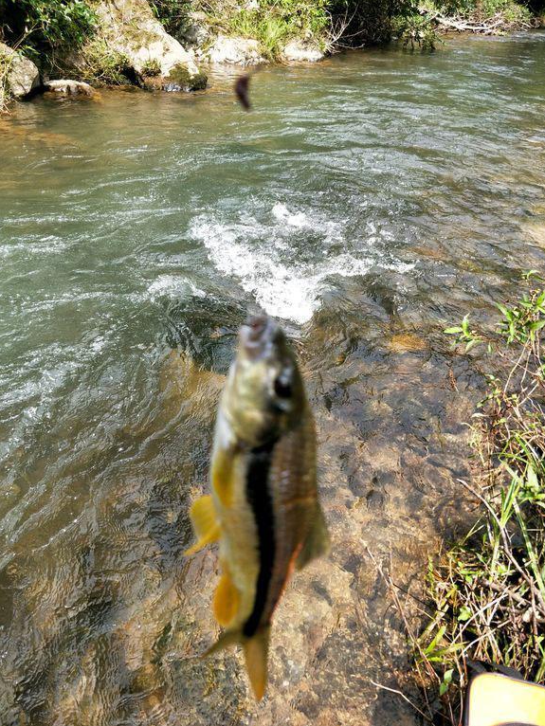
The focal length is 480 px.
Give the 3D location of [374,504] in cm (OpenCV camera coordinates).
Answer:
(68, 94, 322)

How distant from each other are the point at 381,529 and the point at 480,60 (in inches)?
763

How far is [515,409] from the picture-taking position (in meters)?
3.16

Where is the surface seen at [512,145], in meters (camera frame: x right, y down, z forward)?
(4.61, -4.18, 9.30)

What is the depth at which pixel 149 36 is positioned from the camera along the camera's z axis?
42.7 ft

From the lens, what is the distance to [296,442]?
3.43ft

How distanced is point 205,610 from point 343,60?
18981 millimetres

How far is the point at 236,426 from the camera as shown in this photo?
1.01 metres

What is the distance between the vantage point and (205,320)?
15.9 feet

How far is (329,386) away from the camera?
4124 millimetres

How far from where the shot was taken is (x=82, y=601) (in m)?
2.73

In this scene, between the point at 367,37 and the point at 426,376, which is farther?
the point at 367,37

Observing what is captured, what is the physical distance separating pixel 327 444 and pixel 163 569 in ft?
4.72

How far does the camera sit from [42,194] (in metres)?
7.12

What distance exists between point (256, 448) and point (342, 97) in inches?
531

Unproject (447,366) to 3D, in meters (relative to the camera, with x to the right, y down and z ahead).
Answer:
(1.58, 0.03, 4.35)

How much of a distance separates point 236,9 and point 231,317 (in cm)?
1627

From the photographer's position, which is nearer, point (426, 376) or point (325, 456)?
point (325, 456)

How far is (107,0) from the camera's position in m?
12.9

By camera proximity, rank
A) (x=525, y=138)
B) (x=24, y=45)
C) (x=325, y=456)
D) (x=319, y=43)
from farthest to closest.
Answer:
1. (x=319, y=43)
2. (x=24, y=45)
3. (x=525, y=138)
4. (x=325, y=456)

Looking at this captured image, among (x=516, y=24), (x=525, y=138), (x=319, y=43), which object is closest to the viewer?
(x=525, y=138)

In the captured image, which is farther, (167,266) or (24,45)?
(24,45)

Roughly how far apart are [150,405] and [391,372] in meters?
2.10
